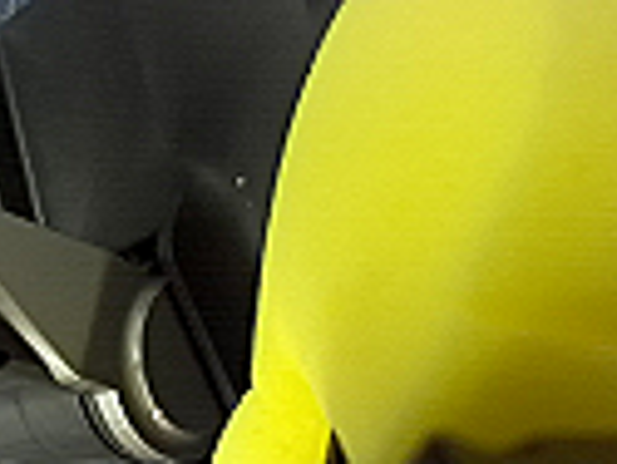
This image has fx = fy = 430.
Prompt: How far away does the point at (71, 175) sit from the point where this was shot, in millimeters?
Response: 376

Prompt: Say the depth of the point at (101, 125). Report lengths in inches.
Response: 14

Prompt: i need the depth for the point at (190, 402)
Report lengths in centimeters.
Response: 26

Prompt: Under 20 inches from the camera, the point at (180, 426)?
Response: Yes.

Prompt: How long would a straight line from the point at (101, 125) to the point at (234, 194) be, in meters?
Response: 0.16

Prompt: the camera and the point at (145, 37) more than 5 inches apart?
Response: Yes.

